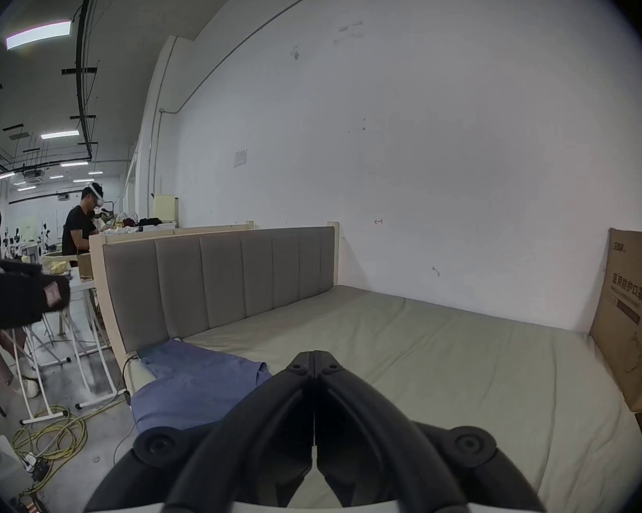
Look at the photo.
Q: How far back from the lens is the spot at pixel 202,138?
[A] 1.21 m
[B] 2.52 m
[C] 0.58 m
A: [B] 2.52 m
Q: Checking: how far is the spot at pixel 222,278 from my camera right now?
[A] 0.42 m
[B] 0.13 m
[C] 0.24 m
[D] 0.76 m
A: [D] 0.76 m
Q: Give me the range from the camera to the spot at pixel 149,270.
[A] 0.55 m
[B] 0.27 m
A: [A] 0.55 m
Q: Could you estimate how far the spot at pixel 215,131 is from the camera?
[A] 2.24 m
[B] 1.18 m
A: [A] 2.24 m
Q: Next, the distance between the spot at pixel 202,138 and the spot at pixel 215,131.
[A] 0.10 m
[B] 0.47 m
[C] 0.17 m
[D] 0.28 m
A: [B] 0.47 m
